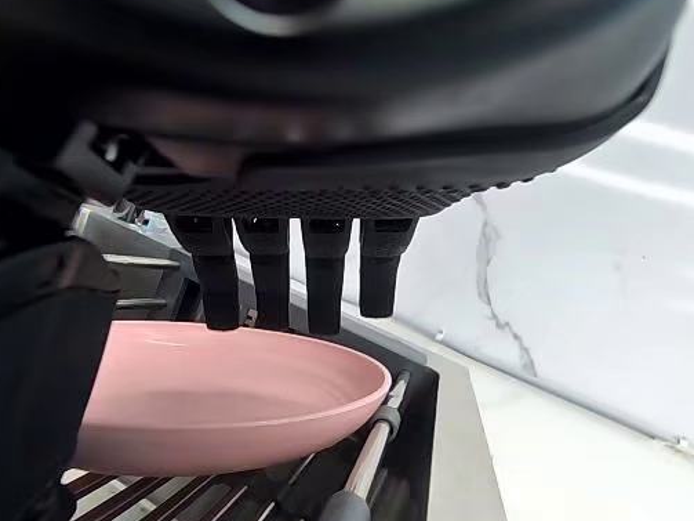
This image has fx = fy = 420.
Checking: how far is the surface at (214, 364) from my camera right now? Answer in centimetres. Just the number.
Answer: 27.3
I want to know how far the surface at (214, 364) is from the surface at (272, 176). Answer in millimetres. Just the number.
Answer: 235
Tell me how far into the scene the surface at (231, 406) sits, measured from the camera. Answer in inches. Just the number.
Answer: 9.0
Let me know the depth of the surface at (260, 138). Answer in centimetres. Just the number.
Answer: 5.9
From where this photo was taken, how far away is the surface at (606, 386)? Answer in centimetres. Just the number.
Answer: 38.4
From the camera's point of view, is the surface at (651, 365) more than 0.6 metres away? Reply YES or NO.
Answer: NO
